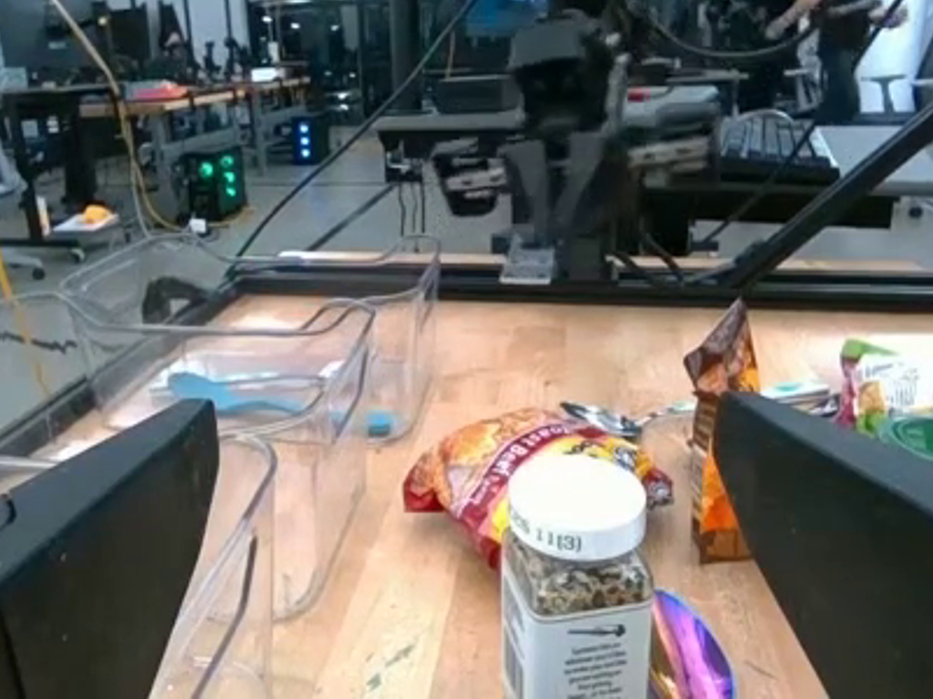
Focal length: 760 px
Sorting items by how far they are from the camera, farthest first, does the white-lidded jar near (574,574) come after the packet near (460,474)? yes
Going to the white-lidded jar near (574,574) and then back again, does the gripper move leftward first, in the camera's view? no
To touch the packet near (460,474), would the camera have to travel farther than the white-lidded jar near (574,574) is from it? yes
